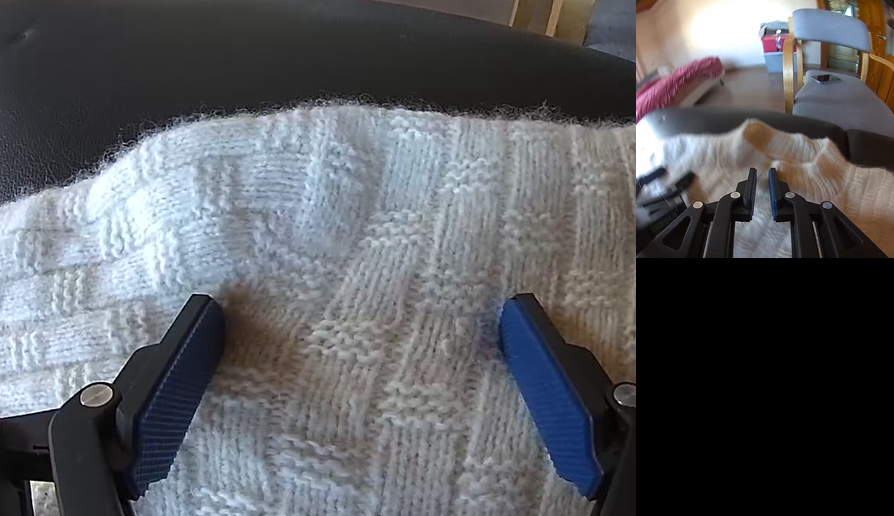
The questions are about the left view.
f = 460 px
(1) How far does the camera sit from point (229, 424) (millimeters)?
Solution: It's 104 mm away.
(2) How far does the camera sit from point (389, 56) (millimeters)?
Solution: It's 186 mm away.
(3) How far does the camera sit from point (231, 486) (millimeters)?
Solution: It's 99 mm away.
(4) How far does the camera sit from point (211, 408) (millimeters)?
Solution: It's 106 mm away.
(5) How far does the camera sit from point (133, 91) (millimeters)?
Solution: It's 188 mm away.
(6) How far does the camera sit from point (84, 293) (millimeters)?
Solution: It's 124 mm away.
